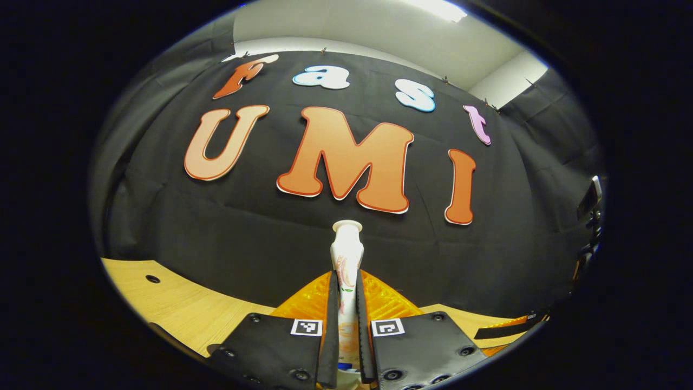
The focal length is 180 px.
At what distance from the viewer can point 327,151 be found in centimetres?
50.3

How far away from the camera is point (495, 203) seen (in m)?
0.68

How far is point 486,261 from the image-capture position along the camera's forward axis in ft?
2.05

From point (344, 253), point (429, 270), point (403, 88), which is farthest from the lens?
point (403, 88)

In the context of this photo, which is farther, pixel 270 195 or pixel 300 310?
pixel 270 195

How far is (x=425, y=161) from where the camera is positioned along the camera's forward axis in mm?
581

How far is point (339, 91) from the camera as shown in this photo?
550 millimetres

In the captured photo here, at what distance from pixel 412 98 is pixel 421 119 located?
135mm

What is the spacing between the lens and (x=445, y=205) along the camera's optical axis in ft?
1.90

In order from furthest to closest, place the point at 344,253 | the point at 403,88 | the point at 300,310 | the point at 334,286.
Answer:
the point at 403,88 → the point at 344,253 → the point at 334,286 → the point at 300,310

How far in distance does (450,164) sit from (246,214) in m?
0.77

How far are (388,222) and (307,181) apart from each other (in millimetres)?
277

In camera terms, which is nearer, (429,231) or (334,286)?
(334,286)

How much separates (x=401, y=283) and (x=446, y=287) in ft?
0.84

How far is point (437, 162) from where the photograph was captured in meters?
0.60

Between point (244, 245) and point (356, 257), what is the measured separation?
1.361 ft

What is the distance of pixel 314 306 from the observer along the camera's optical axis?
0.08 metres

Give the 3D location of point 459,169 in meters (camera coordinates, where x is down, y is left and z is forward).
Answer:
(-0.149, -0.484, 0.627)

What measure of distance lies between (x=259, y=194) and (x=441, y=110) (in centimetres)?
88.8

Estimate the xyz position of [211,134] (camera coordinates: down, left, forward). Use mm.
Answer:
(-264, 485, 434)

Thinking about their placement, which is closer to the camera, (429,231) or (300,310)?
(300,310)

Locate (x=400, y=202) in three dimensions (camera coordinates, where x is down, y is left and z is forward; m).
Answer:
(0.009, -0.168, 0.532)

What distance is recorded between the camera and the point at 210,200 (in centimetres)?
40.8
